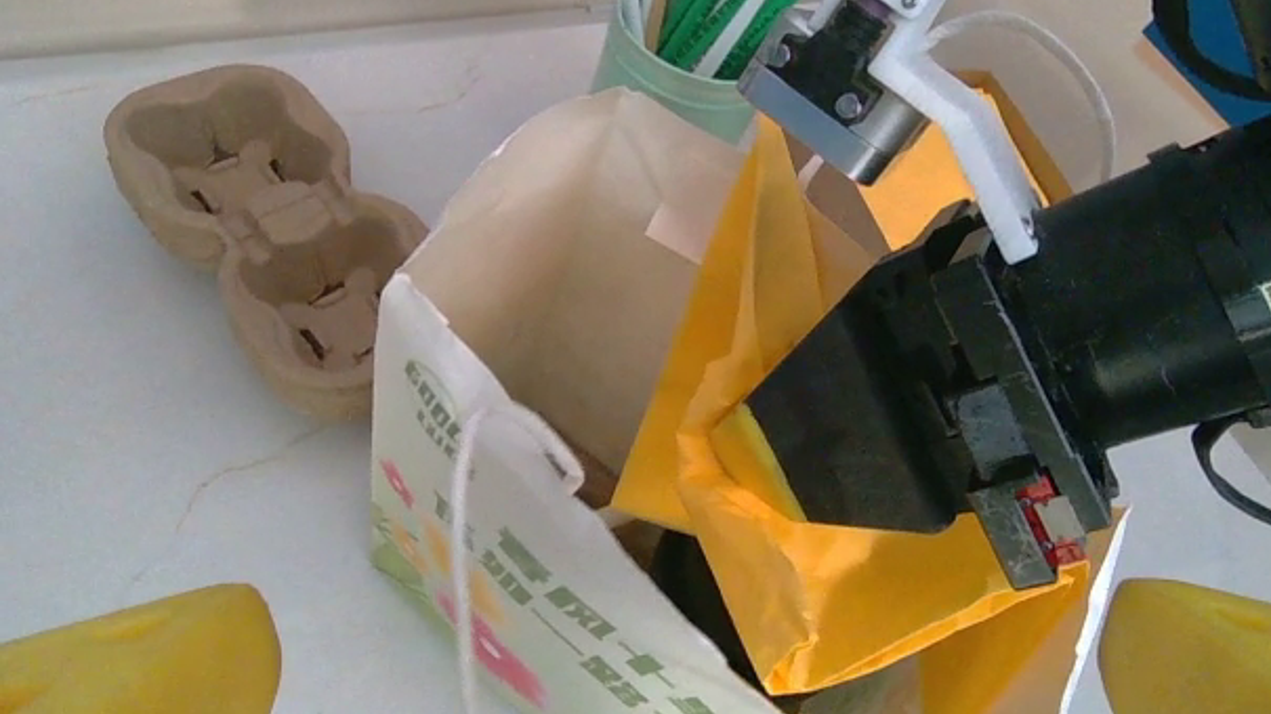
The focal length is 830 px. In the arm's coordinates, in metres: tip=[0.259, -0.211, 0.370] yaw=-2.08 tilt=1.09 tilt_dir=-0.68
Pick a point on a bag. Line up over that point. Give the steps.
Bag: pixel (543, 297)
Spot straight below the gripper: below the image
Gap right in the image ≈ 0.001 m
Gap up in the image ≈ 0.185 m
Image right, in the arm's axes = (cos(yaw), sin(yaw)) = (cos(-2.08), sin(-2.08)) = (-0.487, -0.873)
Image up, in the arm's axes = (-sin(yaw), cos(yaw)) = (0.873, -0.487)
Move = gap right × image right + gap up × image up = 0.001 × (-0.487, -0.873) + 0.185 × (0.873, -0.487) = (0.161, -0.091) m
Goal = tip + move = (0.259, -0.211) + (0.161, -0.091) = (0.420, -0.302) m
Distance to move = √(0.161² + (-0.091)²) = 0.185 m
Already lined up (within 0.02 m)? 0.185 ≥ 0.02, so no
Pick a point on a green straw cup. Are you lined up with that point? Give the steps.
Green straw cup: pixel (711, 103)
Spot straight below the gripper: below the image
Gap right in the image ≈ 0.084 m
Gap up in the image ≈ 0.347 m
Image right, in the arm's axes = (cos(yaw), sin(yaw)) = (cos(-2.08), sin(-2.08)) = (-0.487, -0.873)
Image up, in the arm's axes = (-sin(yaw), cos(yaw)) = (0.873, -0.487)
Move = gap right × image right + gap up × image up = 0.084 × (-0.487, -0.873) + 0.347 × (0.873, -0.487) = (0.262, -0.242) m
Goal = tip + move = (0.259, -0.211) + (0.262, -0.242) = (0.521, -0.453) m
Distance to move = √(0.262² + (-0.242)²) = 0.357 m
Lined up (within 0.02 m)? 0.357 ≥ 0.02, so no
